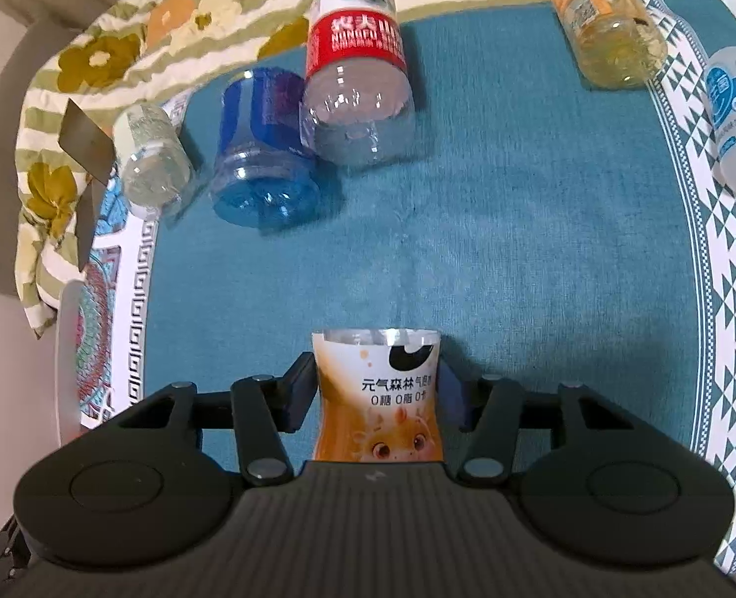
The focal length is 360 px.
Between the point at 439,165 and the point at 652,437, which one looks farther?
the point at 439,165

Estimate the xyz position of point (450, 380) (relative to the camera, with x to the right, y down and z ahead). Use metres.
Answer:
(0.026, 0.027, 0.115)

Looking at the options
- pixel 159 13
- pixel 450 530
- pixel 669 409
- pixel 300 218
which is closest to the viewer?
pixel 450 530

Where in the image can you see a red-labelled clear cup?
(356, 73)

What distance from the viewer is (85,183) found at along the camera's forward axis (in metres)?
0.731

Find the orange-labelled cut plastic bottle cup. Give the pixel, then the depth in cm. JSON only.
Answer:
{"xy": [378, 400], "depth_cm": 11.9}

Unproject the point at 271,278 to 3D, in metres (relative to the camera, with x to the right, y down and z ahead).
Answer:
(-0.062, -0.013, 0.230)

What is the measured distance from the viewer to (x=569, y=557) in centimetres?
3.6

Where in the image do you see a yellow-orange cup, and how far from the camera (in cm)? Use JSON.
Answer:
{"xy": [607, 23], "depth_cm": 11.7}

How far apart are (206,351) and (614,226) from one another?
0.881 ft

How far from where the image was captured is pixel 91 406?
29.5 centimetres

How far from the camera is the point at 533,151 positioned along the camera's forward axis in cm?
17.7

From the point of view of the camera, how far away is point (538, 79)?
17.9 cm

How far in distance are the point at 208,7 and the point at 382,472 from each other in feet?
3.517

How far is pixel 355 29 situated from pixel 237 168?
0.331 feet

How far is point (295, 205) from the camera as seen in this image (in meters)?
0.207

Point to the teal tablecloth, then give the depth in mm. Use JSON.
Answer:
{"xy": [516, 227], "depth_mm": 177}

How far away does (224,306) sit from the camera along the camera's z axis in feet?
0.796

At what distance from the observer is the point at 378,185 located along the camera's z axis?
0.210 metres

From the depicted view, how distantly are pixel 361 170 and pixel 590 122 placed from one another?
0.143 m

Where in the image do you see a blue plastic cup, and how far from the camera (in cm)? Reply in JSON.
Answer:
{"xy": [262, 152], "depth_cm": 17.4}

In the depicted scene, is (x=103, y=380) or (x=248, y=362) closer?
(x=248, y=362)
